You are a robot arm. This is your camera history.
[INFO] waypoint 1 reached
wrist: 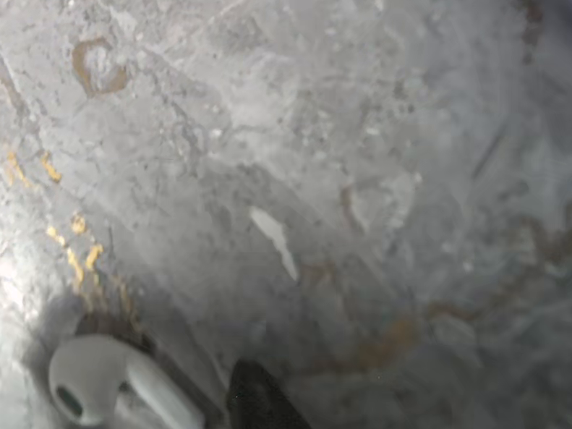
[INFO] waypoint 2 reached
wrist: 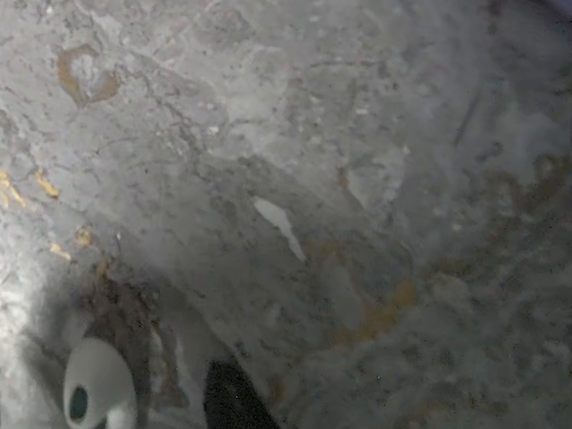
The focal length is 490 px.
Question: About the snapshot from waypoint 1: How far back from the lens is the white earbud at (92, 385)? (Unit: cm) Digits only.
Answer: 9.3

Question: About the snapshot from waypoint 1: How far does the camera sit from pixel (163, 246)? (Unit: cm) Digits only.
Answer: 10.5

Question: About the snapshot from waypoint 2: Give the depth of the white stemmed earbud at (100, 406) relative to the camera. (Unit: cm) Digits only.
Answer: 10.1

